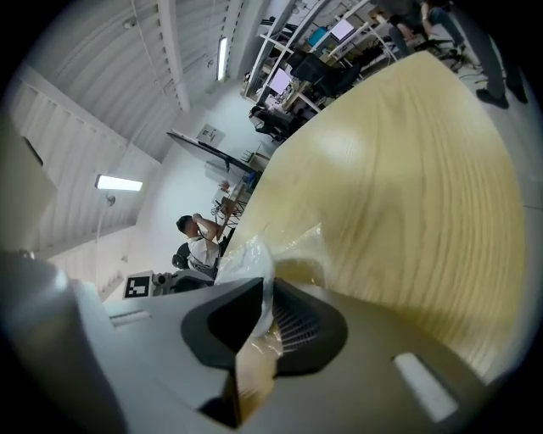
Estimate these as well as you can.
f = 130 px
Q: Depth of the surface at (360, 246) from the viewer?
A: Around 8.9 cm
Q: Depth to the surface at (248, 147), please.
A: Around 308.7 cm
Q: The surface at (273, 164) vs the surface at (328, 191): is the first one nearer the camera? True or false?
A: False
